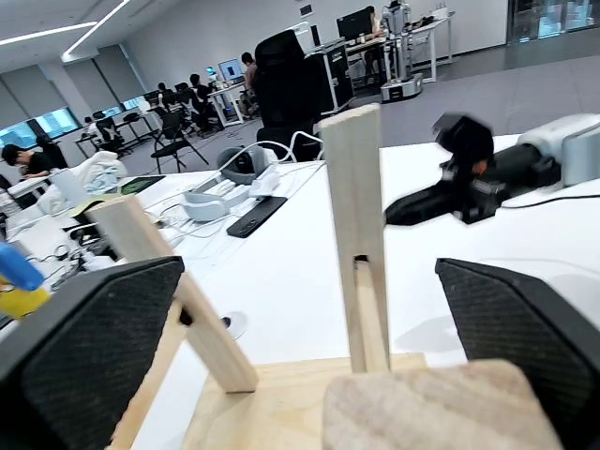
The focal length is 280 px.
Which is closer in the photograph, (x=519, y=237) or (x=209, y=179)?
(x=519, y=237)

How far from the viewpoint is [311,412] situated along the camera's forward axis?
274 mm

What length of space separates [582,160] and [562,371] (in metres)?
0.28

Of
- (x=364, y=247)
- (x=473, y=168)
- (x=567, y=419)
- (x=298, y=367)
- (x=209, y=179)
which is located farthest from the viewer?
(x=209, y=179)

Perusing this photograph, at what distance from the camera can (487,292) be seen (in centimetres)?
6.9

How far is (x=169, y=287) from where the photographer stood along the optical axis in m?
0.09

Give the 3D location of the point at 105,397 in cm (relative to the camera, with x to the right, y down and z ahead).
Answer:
(-4.2, 3.2, 5.9)

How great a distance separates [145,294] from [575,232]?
0.48 m

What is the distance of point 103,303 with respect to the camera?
0.199 ft

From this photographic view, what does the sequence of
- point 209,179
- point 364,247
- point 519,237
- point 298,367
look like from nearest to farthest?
point 364,247 < point 298,367 < point 519,237 < point 209,179

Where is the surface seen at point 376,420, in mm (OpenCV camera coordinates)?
(13, 32, 52)

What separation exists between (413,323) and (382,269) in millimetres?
242

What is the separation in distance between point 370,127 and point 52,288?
0.87m

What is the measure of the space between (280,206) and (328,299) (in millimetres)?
344

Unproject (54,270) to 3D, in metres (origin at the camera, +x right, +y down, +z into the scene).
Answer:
(-0.689, 0.066, 0.778)

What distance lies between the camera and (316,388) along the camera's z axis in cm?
28.9

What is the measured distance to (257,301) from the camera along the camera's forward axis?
1.425ft

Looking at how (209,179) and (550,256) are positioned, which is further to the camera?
(209,179)

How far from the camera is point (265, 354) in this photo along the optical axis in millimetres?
351

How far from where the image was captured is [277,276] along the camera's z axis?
0.47 meters

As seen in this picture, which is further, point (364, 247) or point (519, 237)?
point (519, 237)

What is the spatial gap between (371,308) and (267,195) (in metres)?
0.65

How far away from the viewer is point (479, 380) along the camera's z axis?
0.05 meters
